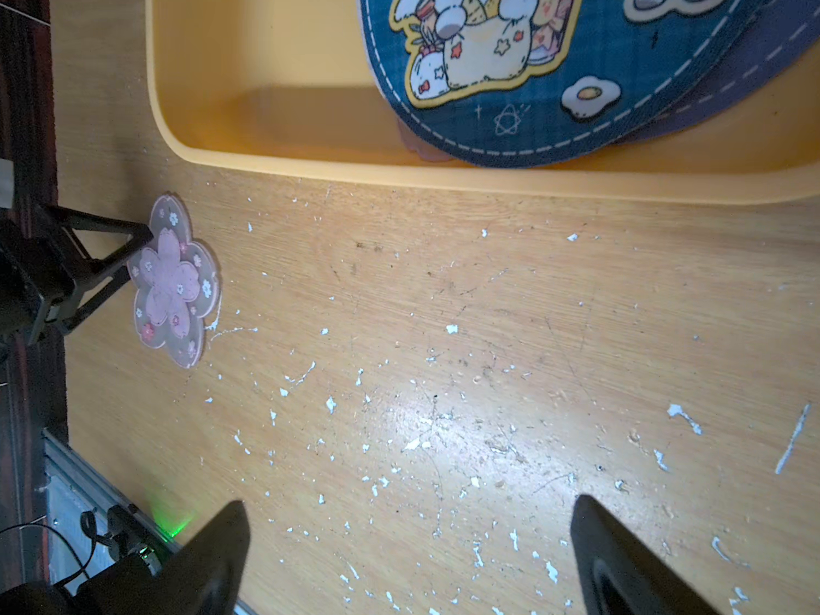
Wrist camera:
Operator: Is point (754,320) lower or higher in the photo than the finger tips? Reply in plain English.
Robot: In the photo, point (754,320) appears higher than the finger tips.
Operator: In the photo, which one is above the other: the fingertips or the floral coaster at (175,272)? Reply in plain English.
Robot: The floral coaster at (175,272) appears above the fingertips in the photo.
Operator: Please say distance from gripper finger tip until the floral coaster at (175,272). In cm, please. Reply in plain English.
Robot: About 34.6 cm.
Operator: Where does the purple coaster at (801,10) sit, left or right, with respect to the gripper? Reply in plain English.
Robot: The answer is right.
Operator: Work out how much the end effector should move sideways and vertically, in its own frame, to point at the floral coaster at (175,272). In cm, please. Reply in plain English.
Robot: Go 21.6 cm left and 3.9 cm down.
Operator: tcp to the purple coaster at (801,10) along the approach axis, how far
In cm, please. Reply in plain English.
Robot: It's 10.5 cm.
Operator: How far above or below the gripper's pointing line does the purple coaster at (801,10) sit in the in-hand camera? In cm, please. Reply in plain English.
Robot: Target offset 12.0 cm up.
